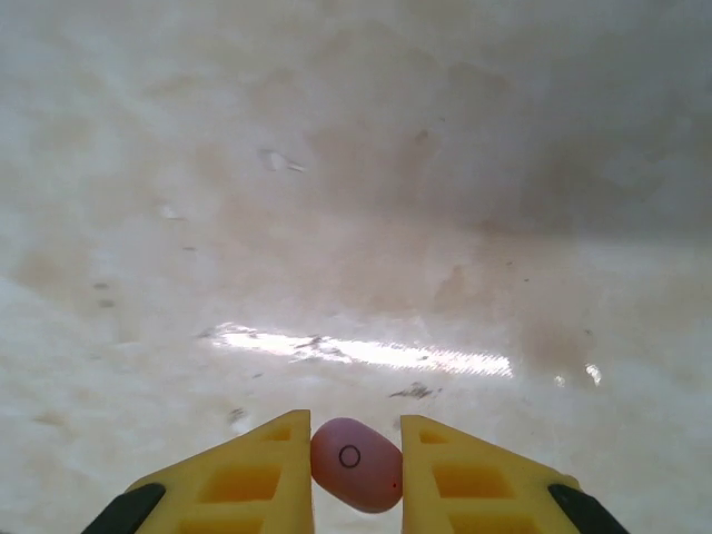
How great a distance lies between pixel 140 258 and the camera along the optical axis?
7.15 inches

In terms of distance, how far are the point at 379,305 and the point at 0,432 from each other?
0.739 ft

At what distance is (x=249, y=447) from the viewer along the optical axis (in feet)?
0.245

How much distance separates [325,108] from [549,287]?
0.096 metres

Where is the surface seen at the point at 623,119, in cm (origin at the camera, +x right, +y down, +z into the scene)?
(7.9, -4.5, 12.8)

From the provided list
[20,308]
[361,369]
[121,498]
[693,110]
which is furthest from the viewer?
[20,308]

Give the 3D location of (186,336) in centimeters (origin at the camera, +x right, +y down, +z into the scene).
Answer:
(-7.3, 2.8, 18.7)

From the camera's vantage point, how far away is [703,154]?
126 mm

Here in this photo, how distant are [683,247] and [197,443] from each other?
0.207 metres

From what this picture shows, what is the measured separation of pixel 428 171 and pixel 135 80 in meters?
0.114

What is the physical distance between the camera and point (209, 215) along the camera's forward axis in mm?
169

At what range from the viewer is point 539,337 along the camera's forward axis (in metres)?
0.151

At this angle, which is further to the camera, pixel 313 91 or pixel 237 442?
pixel 313 91

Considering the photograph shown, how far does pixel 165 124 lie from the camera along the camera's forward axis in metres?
0.163

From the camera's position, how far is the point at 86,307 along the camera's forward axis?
0.196 meters

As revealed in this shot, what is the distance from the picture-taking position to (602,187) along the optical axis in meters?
0.134
